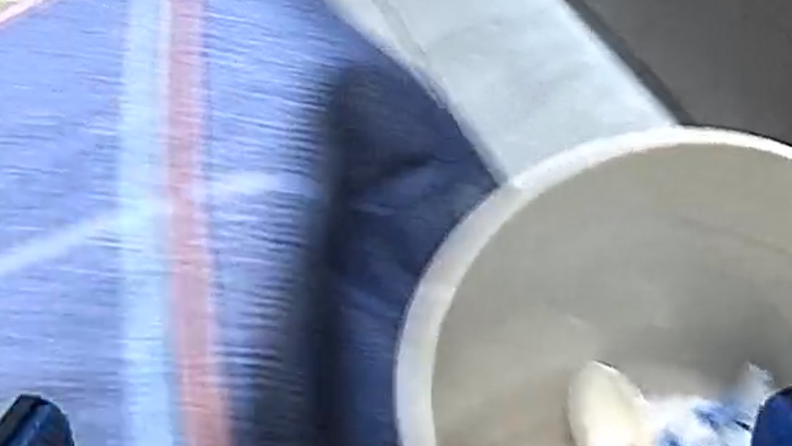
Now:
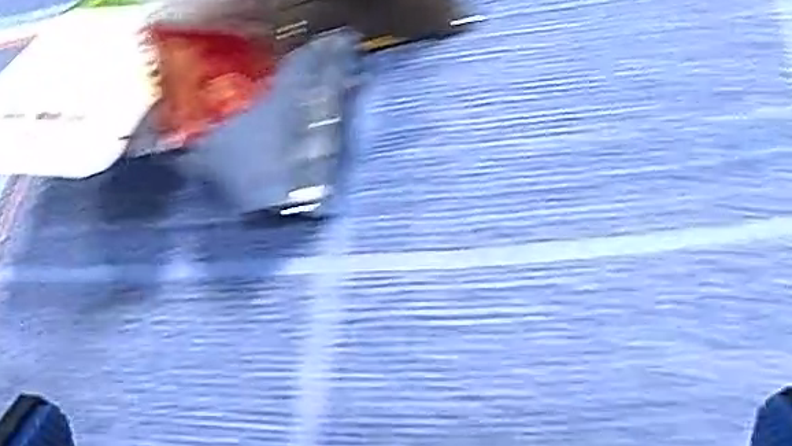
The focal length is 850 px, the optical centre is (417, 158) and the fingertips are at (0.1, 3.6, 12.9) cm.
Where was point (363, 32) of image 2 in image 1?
out of view
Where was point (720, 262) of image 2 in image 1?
[39, 272]
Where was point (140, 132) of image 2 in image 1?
out of view
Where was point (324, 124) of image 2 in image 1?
out of view
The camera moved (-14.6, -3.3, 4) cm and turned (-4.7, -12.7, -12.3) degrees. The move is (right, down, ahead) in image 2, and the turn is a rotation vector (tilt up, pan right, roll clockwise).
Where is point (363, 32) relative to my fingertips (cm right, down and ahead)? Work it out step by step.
Match in image 1: out of view, so can't triangulate
Estimated depth: about 30.3 cm
Right of the camera = (x - centre x) * depth / focal length = (363 - 417) * 30.3 / 850 = -1.9 cm
Down from the camera = (y - centre y) * depth / focal length = (32 - 158) * 30.3 / 850 = -4.5 cm
Offset = (right, down, depth) - fingertips = (-1.9, -4.5, 30.3) - (0.1, 3.6, 12.9) = (-2.0, -8.1, 17.4) cm
Between the fingers? no
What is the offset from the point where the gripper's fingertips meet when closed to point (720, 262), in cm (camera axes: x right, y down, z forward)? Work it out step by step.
Match in image 1: (39, 272)
Lens distortion: too large to triangulate
Estimated depth: about 22.1 cm
Right of the camera: about 8.3 cm
Down from the camera: about 2.8 cm
Offset = (right, down, depth) - fingertips = (8.3, 2.8, 22.1) - (0.1, 3.6, 12.9) = (8.2, -0.8, 9.2) cm
Between the fingers? no
